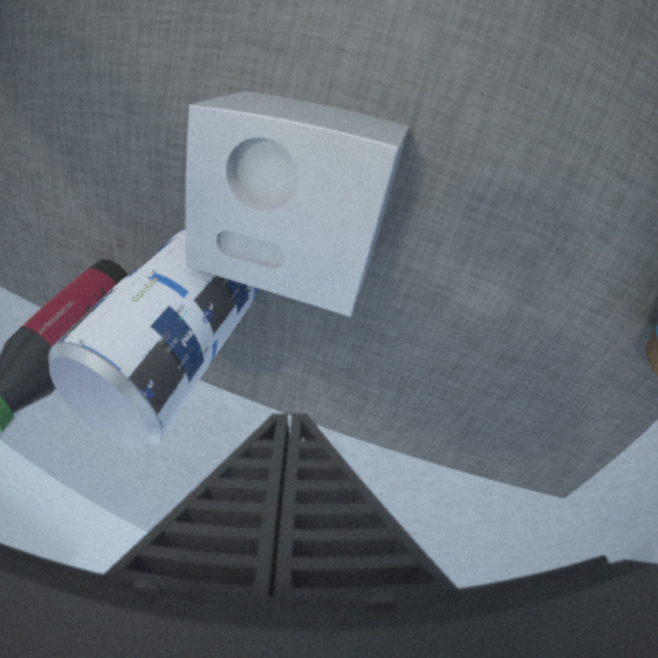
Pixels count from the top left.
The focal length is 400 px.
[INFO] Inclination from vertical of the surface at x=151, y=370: 0 deg
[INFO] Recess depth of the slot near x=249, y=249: 0.3 centimetres
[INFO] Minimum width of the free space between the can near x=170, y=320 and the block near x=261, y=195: 0.5 centimetres
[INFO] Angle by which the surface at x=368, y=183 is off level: 0 deg
